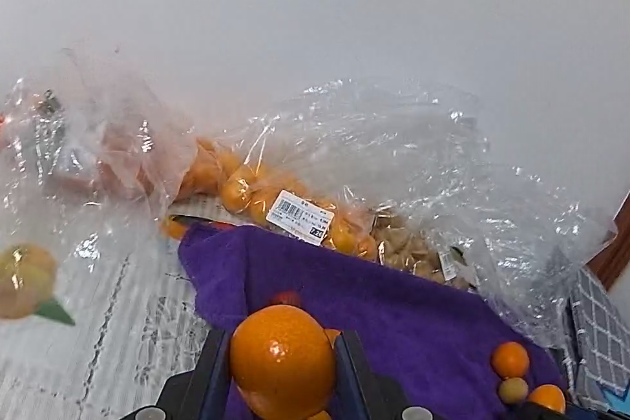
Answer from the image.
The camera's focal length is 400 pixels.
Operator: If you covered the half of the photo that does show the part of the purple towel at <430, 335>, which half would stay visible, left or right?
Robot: Left.
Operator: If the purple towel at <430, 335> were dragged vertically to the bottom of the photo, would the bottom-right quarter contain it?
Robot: Yes.
